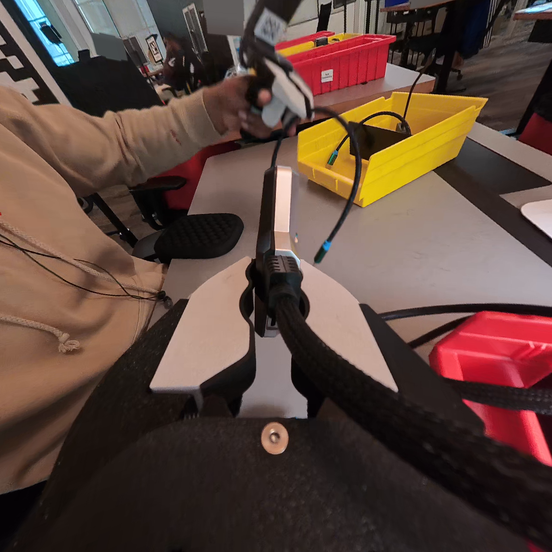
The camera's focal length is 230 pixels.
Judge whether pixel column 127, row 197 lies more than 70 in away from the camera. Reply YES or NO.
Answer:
YES.
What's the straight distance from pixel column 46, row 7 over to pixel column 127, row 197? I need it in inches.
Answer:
About 196.5 in.
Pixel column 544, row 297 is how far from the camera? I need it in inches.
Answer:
About 10.7 in.
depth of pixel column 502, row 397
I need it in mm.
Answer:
About 155 mm.
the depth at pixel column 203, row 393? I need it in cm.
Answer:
About 6.2 cm.
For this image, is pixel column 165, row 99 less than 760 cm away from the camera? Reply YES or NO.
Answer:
YES.
